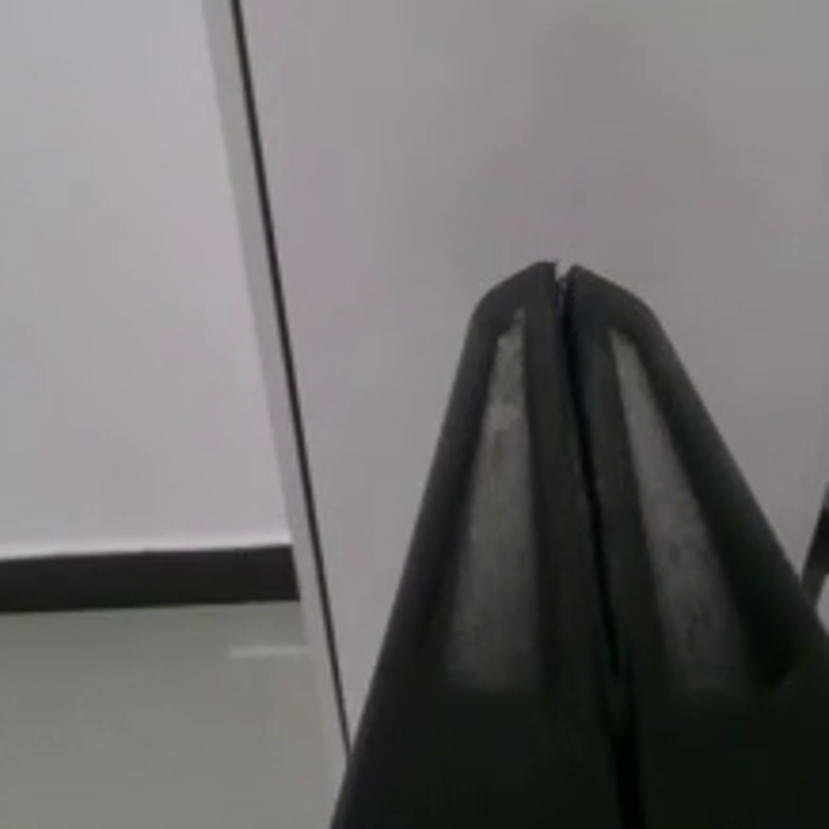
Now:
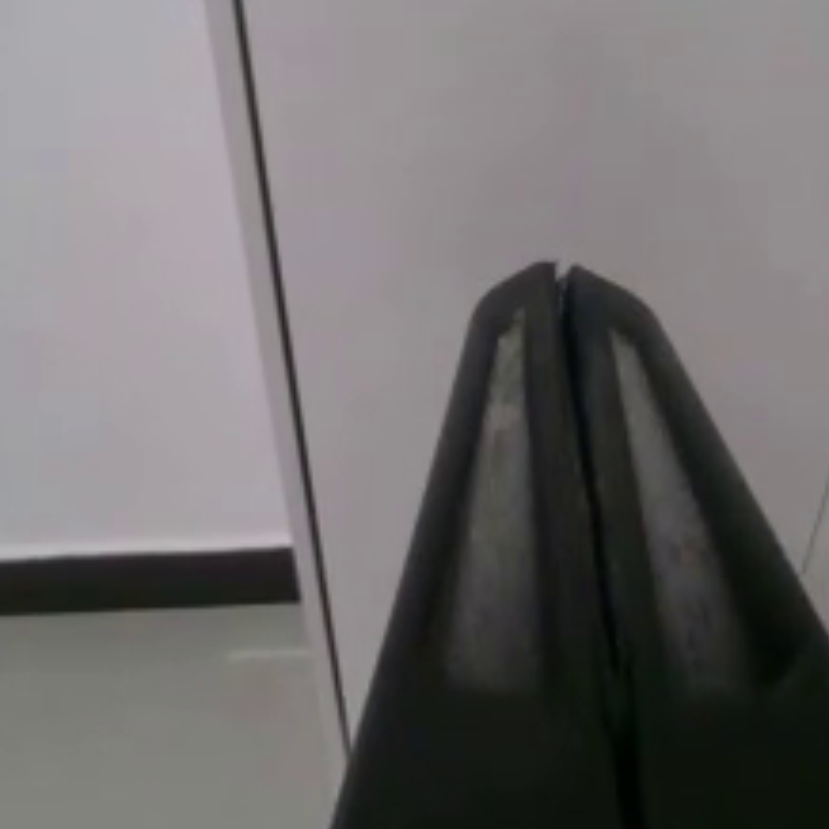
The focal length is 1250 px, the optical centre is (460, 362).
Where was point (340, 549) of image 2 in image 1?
[339, 548]
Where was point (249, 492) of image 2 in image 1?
[247, 491]
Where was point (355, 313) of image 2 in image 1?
[354, 313]
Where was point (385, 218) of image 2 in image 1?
[385, 218]
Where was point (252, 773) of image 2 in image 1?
[252, 773]
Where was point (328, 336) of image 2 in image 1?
[328, 336]
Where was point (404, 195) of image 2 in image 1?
[404, 195]
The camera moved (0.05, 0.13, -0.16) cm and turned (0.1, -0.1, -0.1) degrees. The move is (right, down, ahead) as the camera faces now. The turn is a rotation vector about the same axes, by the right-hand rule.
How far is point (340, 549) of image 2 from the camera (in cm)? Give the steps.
Match in image 1: (339, 548)
Lens distortion: small
Without the rotation = (339, 548) rotated by (-0.1, 0.1, 0.1) degrees = (341, 550)
Disparity in x = 341 - 340 = 1 px, too small to triangulate
Estimated depth ≈ 56.3 cm
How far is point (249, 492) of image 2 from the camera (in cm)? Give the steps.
Match in image 1: (247, 491)
Lens distortion: small
Without the rotation = (247, 491) rotated by (-0.1, 0.1, 0.1) degrees = (249, 493)
Disparity in y = 493 - 492 = 1 px, too small to triangulate
Estimated depth ≈ 93.6 cm
